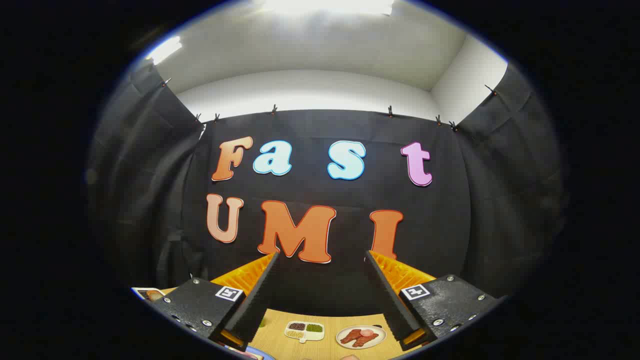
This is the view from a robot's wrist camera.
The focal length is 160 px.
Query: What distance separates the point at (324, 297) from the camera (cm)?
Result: 63.1 cm
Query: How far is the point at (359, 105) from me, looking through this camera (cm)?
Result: 178.3 cm
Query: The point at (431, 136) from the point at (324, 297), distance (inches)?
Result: 48.2 in
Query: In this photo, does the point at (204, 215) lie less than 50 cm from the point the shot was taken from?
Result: no
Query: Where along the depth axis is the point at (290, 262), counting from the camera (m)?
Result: 0.697 m
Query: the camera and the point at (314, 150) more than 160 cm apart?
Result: no
